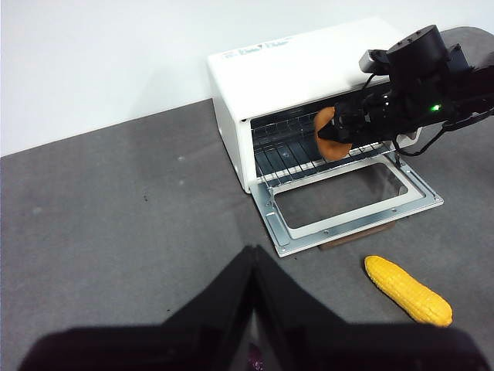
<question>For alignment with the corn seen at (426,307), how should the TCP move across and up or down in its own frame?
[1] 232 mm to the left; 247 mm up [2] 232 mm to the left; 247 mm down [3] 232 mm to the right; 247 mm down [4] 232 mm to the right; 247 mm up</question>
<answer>3</answer>
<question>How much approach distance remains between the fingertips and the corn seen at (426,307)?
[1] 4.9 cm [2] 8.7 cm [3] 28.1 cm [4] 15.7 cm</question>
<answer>3</answer>
